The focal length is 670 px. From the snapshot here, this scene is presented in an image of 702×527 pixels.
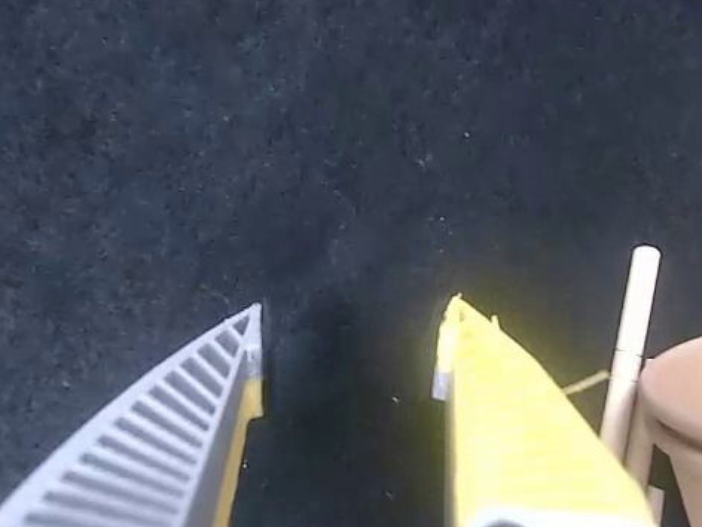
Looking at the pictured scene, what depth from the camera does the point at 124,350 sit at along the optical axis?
152mm

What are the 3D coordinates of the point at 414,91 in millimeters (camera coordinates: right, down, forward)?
(15, -42, 161)

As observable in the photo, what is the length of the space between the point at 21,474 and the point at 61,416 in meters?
0.01

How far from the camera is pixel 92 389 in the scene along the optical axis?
0.15m

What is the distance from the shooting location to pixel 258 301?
0.507 feet

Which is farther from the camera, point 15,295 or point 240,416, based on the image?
point 15,295

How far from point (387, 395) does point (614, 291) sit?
2.38 inches

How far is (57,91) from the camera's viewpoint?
0.15 meters

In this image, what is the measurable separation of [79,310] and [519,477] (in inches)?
4.10

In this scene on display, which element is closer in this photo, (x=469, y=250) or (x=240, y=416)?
(x=240, y=416)

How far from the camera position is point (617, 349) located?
159 mm

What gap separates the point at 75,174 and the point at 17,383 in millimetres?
48

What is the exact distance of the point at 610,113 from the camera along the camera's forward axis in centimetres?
16.5

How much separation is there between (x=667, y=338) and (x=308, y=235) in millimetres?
89

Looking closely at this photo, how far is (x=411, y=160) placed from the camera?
16.0 centimetres

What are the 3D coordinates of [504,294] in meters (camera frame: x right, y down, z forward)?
(0.037, 0.007, 0.160)

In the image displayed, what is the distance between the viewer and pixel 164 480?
0.09 metres

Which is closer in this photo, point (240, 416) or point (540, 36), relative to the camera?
point (240, 416)

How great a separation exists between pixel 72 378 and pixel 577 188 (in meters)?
0.12

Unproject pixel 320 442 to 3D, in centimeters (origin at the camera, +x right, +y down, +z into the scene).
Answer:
(-0.7, 4.1, 15.4)

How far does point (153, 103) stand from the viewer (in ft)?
0.51
